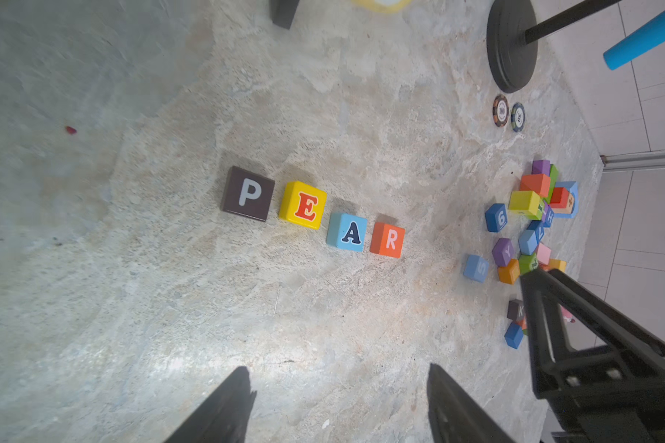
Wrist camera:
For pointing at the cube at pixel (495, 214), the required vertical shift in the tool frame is down.
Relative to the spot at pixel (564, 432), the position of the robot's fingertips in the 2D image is higher.
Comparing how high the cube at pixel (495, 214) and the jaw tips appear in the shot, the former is higher.
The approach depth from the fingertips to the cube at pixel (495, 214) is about 26.2 cm.
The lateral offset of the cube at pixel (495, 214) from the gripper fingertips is 21.9 cm right.
